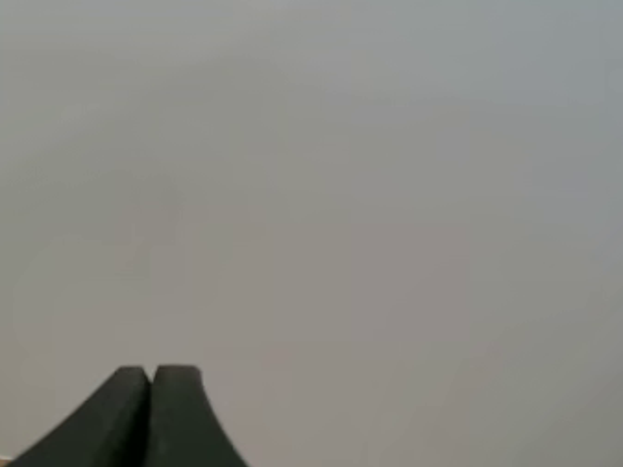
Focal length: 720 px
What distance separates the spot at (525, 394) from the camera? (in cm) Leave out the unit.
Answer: 43.2
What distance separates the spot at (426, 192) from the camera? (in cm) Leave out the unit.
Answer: 37.0
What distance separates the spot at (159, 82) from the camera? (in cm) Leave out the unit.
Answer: 33.9
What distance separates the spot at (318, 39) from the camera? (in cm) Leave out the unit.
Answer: 33.2
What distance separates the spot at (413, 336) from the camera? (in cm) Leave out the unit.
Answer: 41.2
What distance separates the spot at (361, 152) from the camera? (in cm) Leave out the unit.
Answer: 35.9
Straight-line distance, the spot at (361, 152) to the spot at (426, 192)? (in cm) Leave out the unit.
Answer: 4.0
